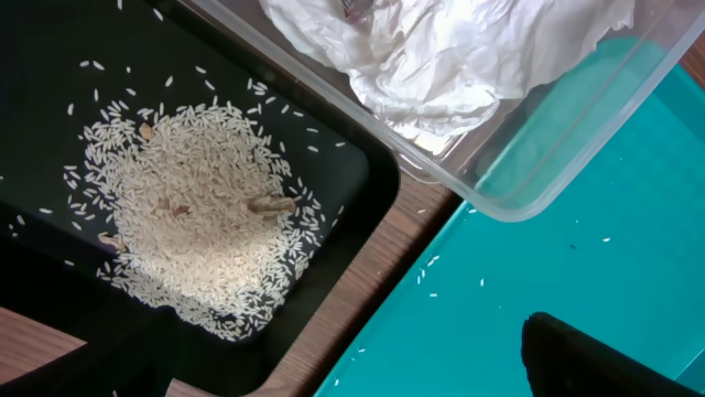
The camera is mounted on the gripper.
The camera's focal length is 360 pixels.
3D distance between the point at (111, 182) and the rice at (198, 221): 2 in.
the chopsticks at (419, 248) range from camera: Chopsticks not found.
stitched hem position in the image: Not in this picture.
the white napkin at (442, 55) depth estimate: 7 in.
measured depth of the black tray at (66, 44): 8 in.
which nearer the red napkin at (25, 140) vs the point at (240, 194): Not in the image.
